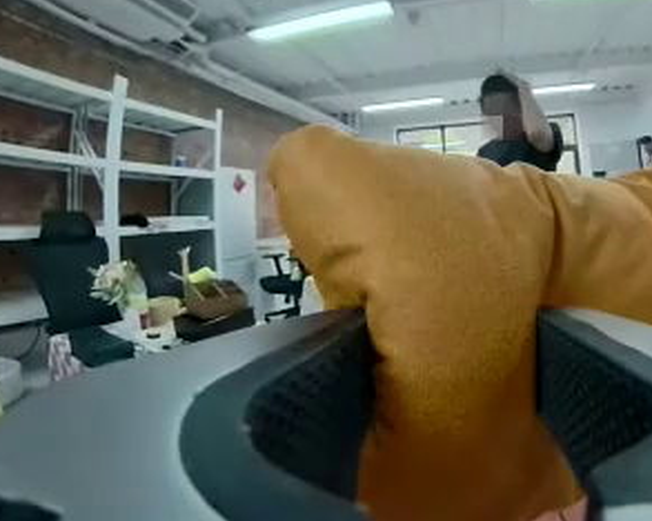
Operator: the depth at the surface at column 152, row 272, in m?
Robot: 2.69 m.
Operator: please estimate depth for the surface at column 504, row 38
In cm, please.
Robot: 261 cm.
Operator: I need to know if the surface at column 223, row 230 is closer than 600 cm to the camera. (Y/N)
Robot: Y.
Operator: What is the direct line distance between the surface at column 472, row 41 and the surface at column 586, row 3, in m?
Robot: 1.27 m.
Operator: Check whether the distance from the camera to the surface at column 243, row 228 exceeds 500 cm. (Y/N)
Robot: N.
